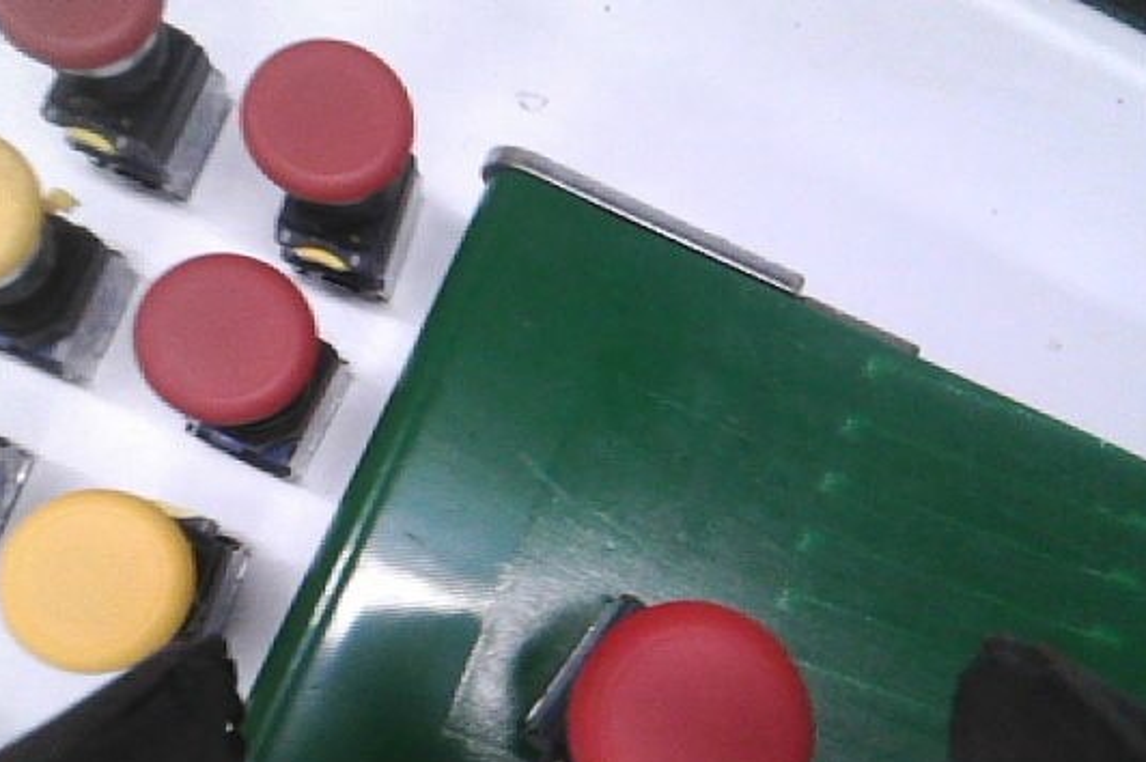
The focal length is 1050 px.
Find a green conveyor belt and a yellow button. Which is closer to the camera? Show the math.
Green conveyor belt: pixel (623, 414), depth ≈ 24.2 cm
Yellow button: pixel (95, 571), depth ≈ 21.7 cm
Depths: 21.7 < 24.2
Closer: yellow button
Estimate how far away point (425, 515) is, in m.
0.232
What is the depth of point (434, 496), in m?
0.233
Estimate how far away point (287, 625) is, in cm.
22.9
